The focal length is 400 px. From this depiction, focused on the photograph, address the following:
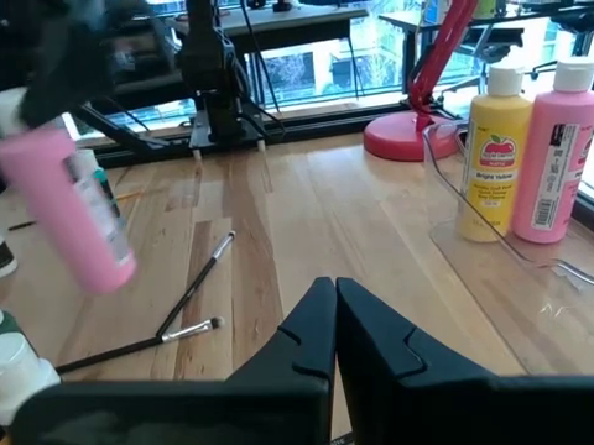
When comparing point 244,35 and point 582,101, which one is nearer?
point 582,101

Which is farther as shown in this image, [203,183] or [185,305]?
[203,183]

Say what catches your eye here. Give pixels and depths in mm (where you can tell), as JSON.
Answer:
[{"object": "pink bottle", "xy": [64, 210]}, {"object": "wooden table", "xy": [306, 210], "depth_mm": 486}, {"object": "clear bin", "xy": [590, 266]}, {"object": "yellow bottle", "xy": [494, 155], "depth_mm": 348}]

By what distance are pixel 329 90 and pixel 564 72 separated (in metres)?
3.303

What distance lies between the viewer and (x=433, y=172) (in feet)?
1.756

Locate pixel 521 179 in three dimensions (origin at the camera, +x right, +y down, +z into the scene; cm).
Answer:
(20.8, -4.0, 36.8)

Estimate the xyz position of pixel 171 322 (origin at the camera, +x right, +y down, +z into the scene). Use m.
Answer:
(-0.109, 0.086, 0.348)

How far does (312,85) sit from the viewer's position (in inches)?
135.48

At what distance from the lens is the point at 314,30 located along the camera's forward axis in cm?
109.0

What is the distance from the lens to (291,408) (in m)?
0.034

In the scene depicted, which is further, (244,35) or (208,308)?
(244,35)

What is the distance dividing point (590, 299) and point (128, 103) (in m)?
0.925

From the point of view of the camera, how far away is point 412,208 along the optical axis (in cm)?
46.7

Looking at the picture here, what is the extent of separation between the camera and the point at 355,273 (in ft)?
1.241

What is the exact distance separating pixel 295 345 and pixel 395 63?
11.959 ft

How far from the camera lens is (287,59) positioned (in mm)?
3349

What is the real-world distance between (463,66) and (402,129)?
9.928ft

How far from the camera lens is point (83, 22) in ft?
0.907
